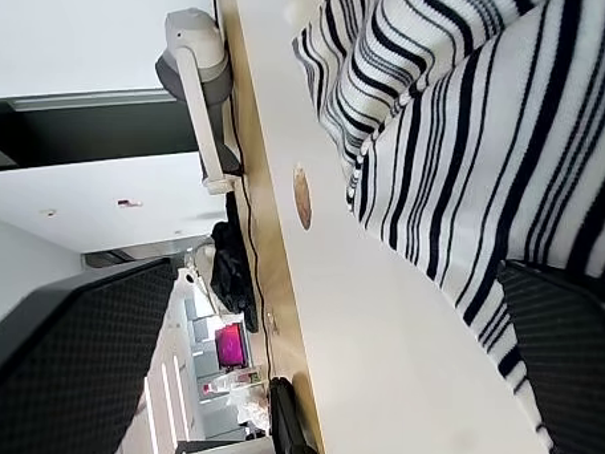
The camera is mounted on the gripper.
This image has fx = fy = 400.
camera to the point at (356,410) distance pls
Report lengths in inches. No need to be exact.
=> 10
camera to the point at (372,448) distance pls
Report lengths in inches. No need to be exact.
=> 9
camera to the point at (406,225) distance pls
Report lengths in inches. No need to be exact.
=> 6
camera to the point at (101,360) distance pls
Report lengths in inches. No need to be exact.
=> 3
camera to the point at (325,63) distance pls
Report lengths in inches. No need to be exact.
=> 8
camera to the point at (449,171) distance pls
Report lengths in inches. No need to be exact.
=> 4
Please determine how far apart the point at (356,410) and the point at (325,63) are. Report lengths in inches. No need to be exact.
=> 8
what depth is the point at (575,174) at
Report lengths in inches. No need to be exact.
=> 3
